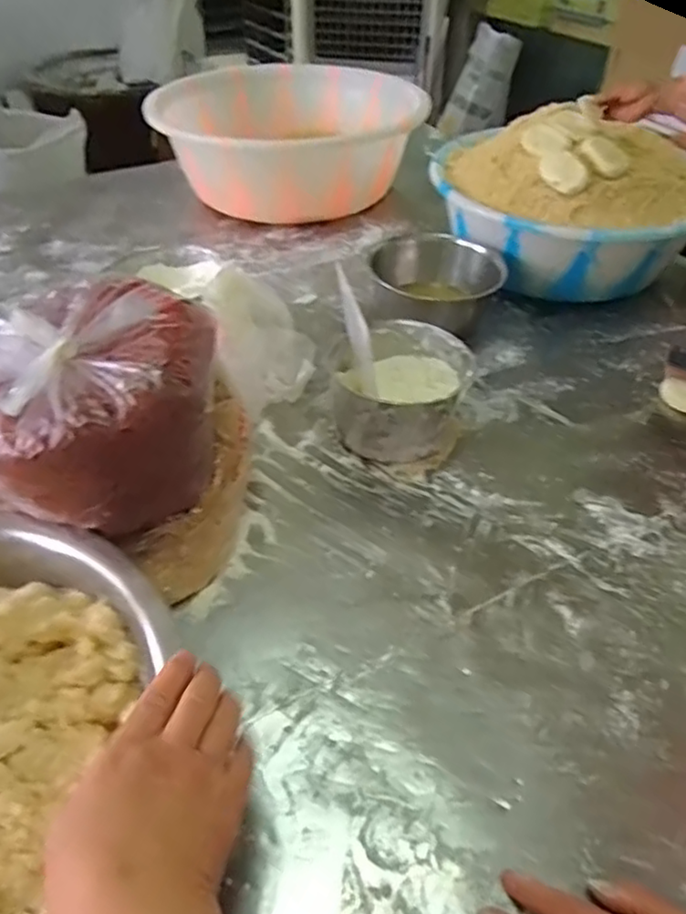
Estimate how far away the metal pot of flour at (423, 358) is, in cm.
68.8
